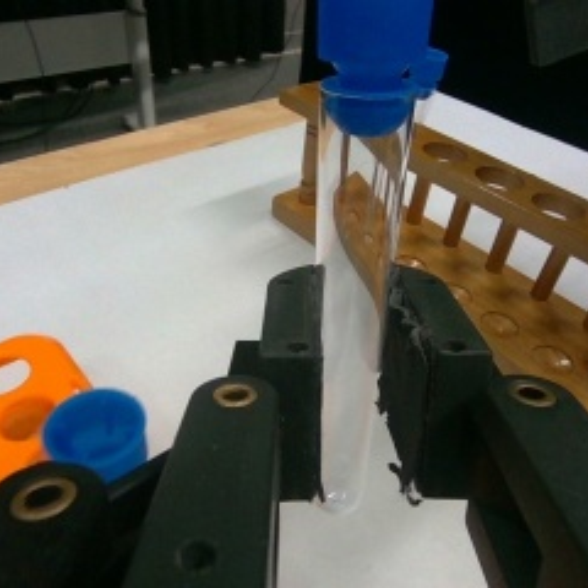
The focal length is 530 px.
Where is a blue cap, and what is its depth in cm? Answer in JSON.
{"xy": [94, 434], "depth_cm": 8.4}
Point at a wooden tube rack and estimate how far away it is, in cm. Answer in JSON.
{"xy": [552, 336], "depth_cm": 26.8}
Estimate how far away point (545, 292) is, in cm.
28.7
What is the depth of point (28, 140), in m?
1.749
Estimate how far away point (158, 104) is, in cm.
205.7
